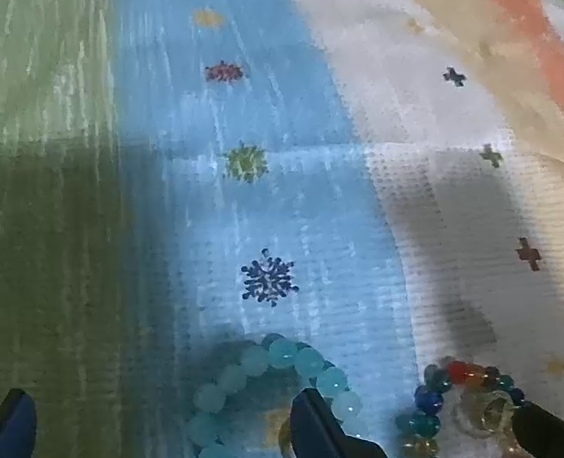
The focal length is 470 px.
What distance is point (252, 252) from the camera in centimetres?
18.8

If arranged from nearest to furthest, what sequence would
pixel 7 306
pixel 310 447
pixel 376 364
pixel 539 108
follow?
pixel 310 447 < pixel 7 306 < pixel 376 364 < pixel 539 108

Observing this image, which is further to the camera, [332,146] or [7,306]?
[332,146]

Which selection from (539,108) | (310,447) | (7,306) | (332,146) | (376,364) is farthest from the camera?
(539,108)

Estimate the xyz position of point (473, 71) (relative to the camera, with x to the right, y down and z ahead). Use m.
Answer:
(0.135, -0.107, 0.288)

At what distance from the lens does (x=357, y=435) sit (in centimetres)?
16.3

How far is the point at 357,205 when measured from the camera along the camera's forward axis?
0.689ft

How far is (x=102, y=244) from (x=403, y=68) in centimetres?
20.1

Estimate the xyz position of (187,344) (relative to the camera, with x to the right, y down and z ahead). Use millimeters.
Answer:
(-34, 42, 165)

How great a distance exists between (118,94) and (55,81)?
0.115ft

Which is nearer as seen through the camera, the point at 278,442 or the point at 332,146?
the point at 278,442

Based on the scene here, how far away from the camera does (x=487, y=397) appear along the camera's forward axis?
181 mm

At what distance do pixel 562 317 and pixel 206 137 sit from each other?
0.663ft

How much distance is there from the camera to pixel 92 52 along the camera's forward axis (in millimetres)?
225

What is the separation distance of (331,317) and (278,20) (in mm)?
182

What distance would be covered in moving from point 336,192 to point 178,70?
102mm

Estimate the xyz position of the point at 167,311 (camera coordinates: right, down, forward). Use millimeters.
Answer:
(-43, 31, 169)

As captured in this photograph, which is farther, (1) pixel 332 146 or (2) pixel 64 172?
(1) pixel 332 146

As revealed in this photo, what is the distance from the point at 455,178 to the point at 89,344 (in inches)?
7.49

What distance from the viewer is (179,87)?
22.3cm

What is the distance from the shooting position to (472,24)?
1.072ft

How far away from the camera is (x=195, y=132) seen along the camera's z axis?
0.211 metres

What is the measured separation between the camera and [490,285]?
20.6cm
